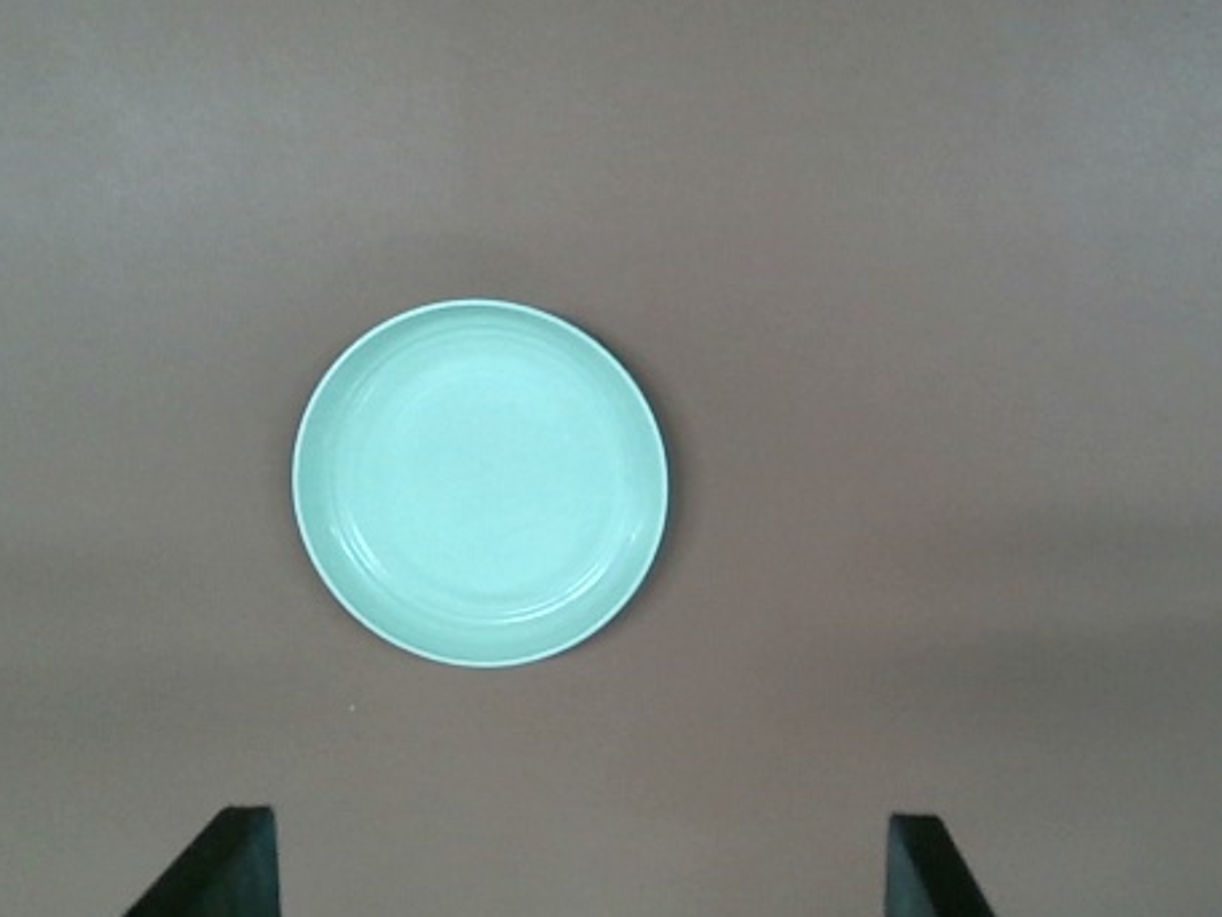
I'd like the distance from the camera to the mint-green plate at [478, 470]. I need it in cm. 56.9 cm
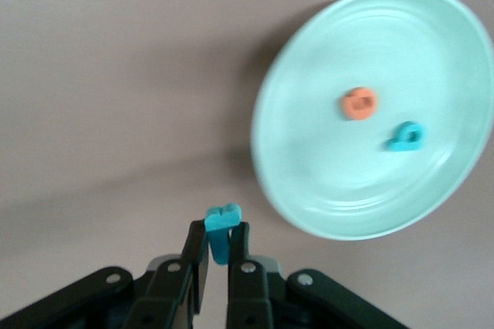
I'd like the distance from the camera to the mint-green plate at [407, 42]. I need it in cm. 25.8 cm
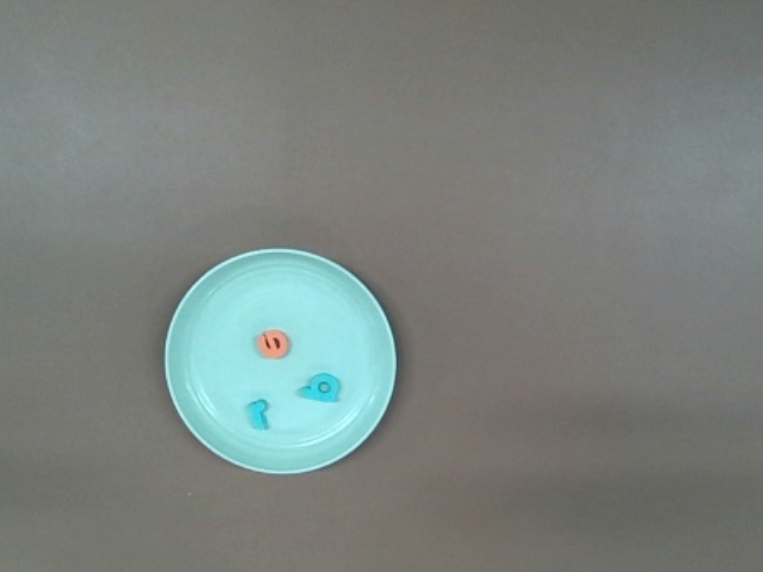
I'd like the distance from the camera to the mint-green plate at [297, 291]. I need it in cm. 56.7 cm
